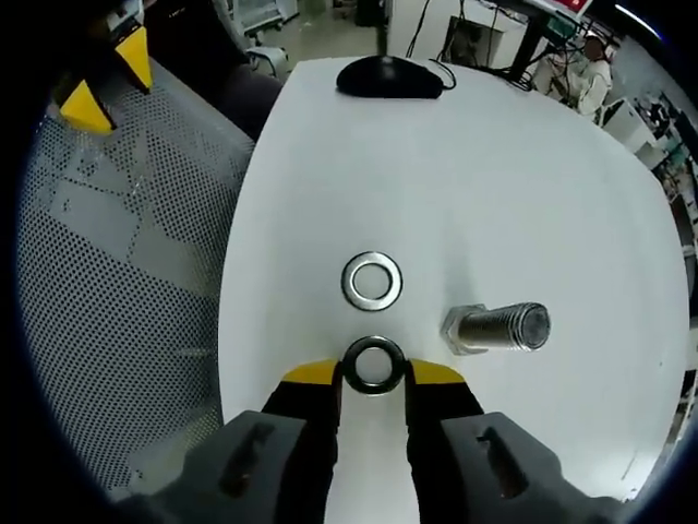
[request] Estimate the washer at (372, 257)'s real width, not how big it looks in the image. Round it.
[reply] Roughly 4 centimeters.
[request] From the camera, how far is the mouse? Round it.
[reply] Roughly 17 centimeters from the viewpoint.
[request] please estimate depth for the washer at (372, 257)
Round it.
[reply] Maybe 14 centimeters.
